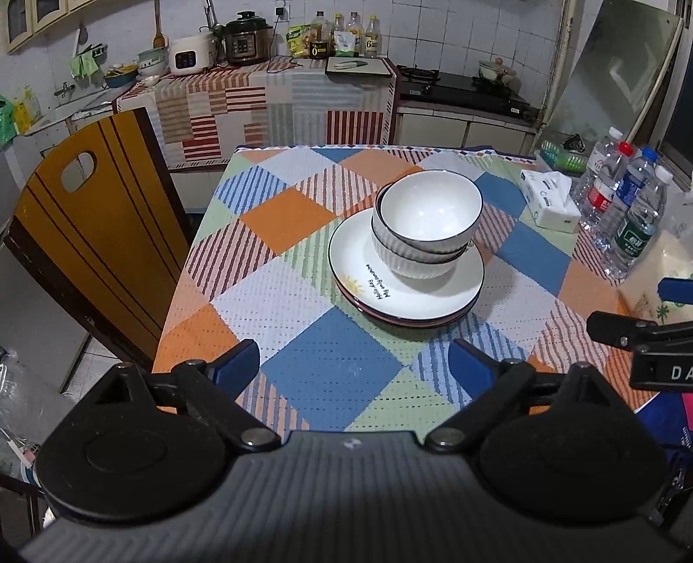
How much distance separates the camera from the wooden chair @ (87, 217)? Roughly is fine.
It's 43 cm away.
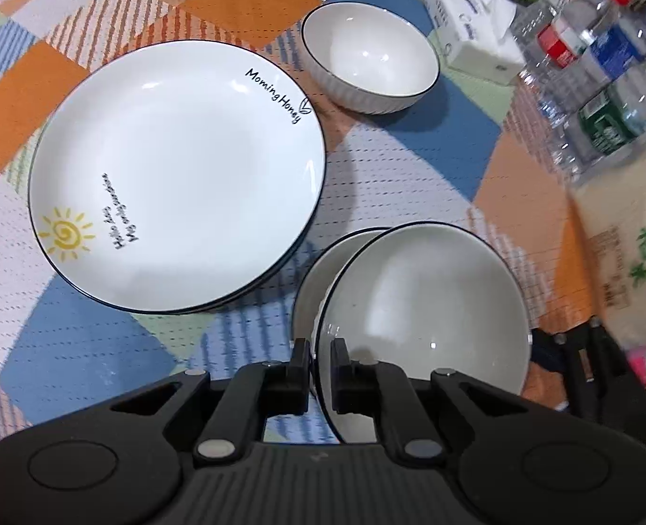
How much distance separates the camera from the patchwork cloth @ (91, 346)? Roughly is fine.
It's 21 cm away.
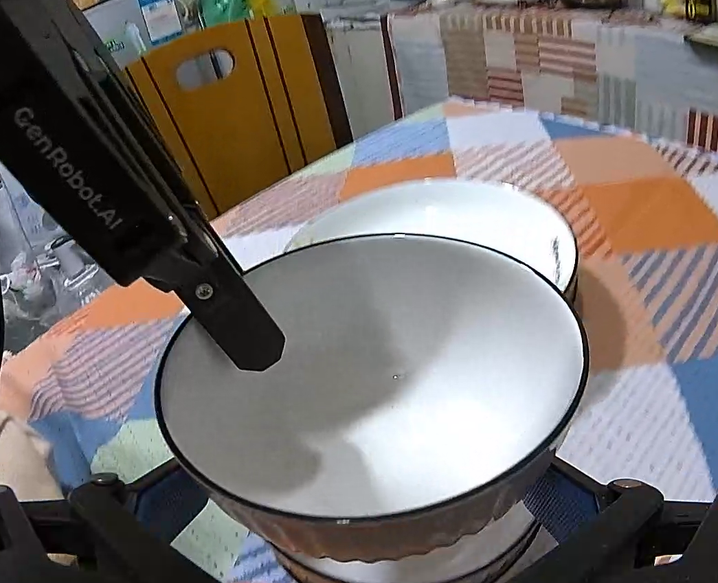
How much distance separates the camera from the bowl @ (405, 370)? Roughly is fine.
It's 18 cm away.
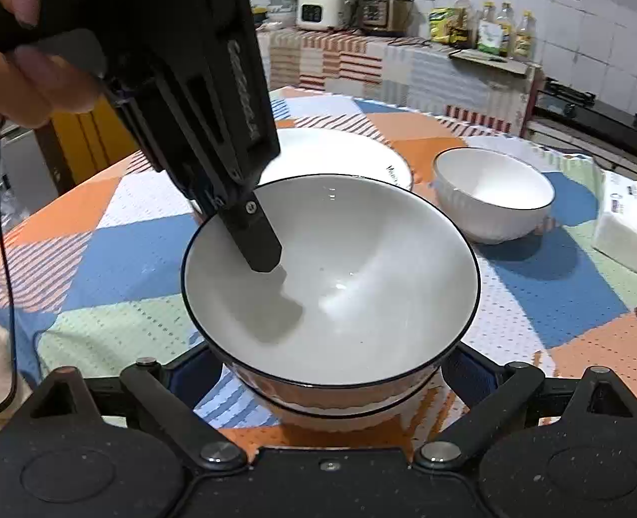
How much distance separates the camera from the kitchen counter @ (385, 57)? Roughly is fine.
It's 127 cm away.
